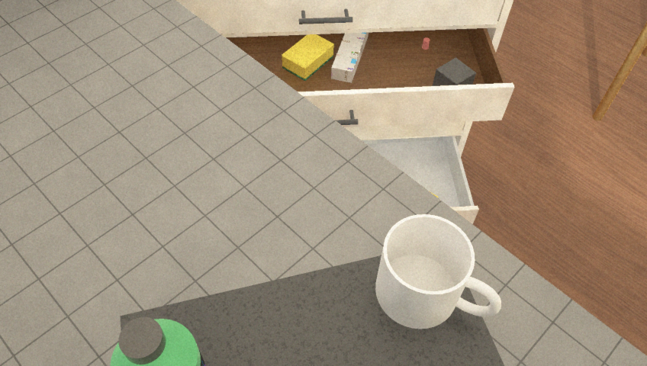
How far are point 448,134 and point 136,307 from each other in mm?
1104

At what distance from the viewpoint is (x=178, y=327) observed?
45.1 centimetres

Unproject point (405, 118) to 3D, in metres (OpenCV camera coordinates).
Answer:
(0.170, -0.134, 1.208)

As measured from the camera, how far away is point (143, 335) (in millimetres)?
407

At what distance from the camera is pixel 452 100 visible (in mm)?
1175

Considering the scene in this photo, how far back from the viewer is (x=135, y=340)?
1.329ft

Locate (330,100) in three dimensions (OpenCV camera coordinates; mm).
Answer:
(14, -163, 1147)

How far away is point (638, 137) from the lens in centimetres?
171.7

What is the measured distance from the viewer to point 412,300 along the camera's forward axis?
52.4 cm

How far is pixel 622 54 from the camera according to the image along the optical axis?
193.2 cm

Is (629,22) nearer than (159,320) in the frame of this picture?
No

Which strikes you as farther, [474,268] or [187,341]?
[474,268]

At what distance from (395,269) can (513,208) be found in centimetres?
105.1

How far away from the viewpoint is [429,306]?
526 mm

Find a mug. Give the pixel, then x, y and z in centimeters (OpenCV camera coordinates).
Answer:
(429, 268), at (11.0, 8.8, 60.4)

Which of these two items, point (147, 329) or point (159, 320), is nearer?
point (147, 329)

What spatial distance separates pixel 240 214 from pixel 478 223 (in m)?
1.02

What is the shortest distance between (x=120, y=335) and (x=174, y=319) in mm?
165
